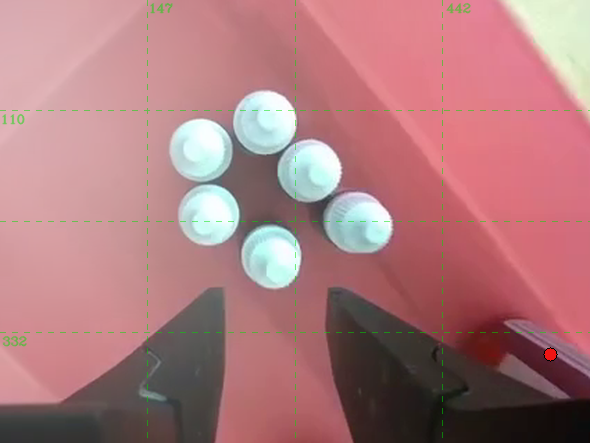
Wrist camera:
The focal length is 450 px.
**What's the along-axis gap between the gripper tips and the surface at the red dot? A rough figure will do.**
24 mm.

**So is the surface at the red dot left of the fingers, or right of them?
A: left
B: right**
B: right

